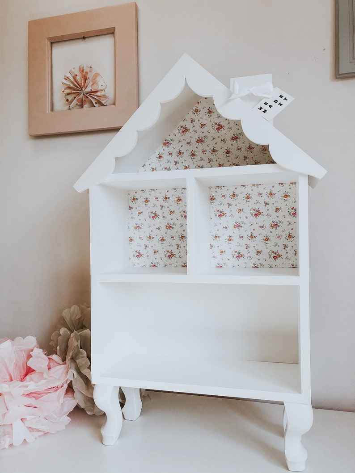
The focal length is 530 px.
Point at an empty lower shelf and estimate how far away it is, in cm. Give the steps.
Pixel: (207, 376)
Edges: (95, 376), (299, 383)
Size in the image = sqrt((299 - 95)^2 + (383 - 376)^2) = 204 px
Physical size ≈ 31.3 cm
Distance = focal length * physical size / size in the image = 530 * 31.3 / 204 = 81.3 cm
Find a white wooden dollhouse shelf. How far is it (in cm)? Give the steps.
Pixel: (200, 256)
Edges: (185, 54), (290, 468)
Size in the image = sqrt((290 - 185)^2 + (468 - 54)^2) = 427 px
Physical size ≈ 72.1 cm
Distance = focal length * physical size / size in the image = 530 * 72.1 / 427 = 89.5 cm
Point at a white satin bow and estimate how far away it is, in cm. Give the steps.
Pixel: (252, 90)
Edges: (231, 89), (273, 89)
Size in the image = 273 - 231 = 42 px
Physical size ≈ 6.2 cm
Distance = focal length * physical size / size in the image = 530 * 6.2 / 42 = 78.2 cm
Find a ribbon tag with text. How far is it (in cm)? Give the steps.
Pixel: (273, 104)
Edges: (260, 114), (288, 94)
Size in the image = sqrt((288 - 260)^2 + (114 - 94)^2) = 34 px
Physical size ≈ 5.1 cm
Distance = focal length * physical size / size in the image = 530 * 5.1 / 34 = 79.5 cm
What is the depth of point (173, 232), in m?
0.94
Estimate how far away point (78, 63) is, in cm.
105.3
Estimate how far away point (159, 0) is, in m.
1.00
